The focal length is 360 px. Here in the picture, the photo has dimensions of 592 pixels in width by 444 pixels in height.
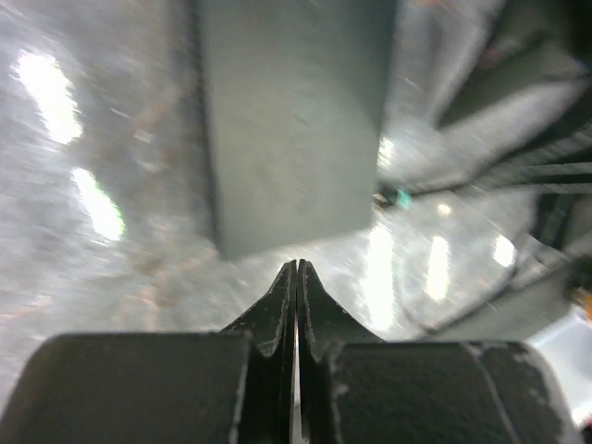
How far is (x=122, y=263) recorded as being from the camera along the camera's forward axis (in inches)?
7.91

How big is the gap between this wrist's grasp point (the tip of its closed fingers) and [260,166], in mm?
62

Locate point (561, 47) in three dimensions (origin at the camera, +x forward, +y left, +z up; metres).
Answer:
(0.181, -0.131, 0.089)

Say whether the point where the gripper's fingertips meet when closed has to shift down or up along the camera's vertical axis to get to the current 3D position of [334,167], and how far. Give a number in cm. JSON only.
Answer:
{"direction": "up", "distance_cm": 5.0}

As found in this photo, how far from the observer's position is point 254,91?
0.546ft

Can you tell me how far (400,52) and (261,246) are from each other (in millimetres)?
143

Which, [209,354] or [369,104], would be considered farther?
[369,104]

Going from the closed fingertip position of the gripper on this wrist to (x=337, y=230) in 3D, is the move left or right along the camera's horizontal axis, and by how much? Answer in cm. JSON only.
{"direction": "right", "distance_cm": 2.4}

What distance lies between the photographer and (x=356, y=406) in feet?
0.098

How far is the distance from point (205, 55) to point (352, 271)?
18.9cm

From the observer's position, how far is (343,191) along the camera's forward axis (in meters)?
0.214

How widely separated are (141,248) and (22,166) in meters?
0.067

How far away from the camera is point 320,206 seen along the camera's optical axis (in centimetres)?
21.1

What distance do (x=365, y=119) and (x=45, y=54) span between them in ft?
0.493

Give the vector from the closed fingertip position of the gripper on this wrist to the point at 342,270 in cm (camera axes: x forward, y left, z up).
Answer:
(13.0, -3.3, -1.8)

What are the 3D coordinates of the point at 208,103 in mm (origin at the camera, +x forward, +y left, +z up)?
(162, 42, 54)

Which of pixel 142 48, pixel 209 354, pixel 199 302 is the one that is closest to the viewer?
pixel 209 354

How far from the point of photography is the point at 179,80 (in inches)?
6.84

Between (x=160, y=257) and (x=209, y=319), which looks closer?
(x=160, y=257)

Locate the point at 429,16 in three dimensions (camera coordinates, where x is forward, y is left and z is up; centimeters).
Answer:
(21.6, -7.7, 12.5)

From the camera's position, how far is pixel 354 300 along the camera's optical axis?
30.0cm

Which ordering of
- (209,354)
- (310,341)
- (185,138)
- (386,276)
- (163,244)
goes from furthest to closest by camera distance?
1. (386,276)
2. (163,244)
3. (185,138)
4. (310,341)
5. (209,354)

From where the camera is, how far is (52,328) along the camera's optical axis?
0.200 m

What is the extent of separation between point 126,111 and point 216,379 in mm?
171

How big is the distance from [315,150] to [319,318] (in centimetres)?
12.3

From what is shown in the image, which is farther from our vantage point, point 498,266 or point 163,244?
point 498,266

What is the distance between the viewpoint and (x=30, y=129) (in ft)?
0.514
